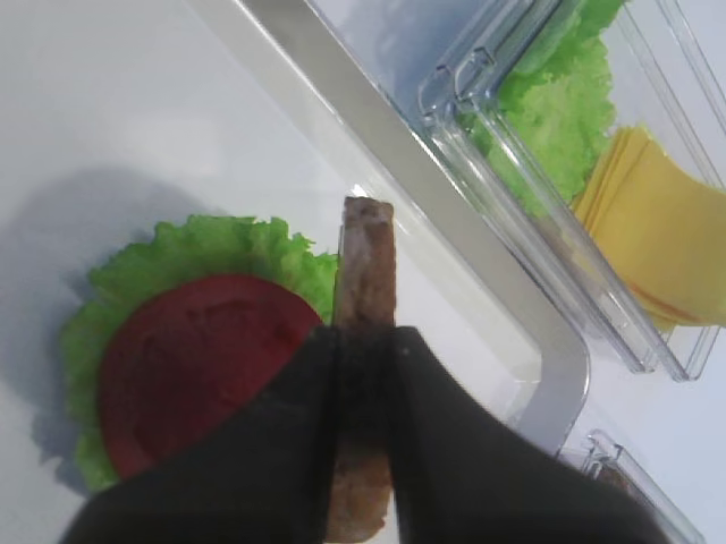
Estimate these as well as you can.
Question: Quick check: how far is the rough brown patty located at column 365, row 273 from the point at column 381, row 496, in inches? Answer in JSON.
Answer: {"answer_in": 2}

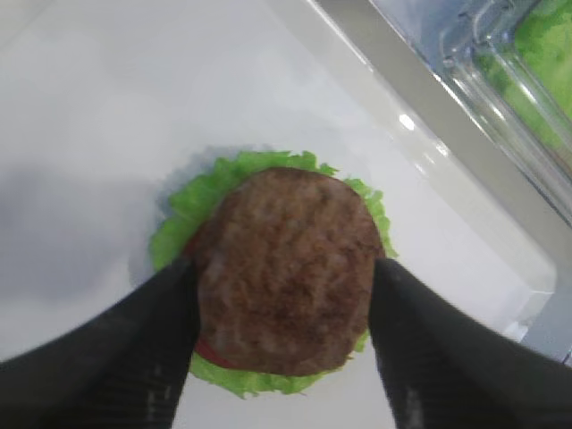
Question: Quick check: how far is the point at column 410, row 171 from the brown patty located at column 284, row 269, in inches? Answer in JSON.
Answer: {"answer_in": 4}

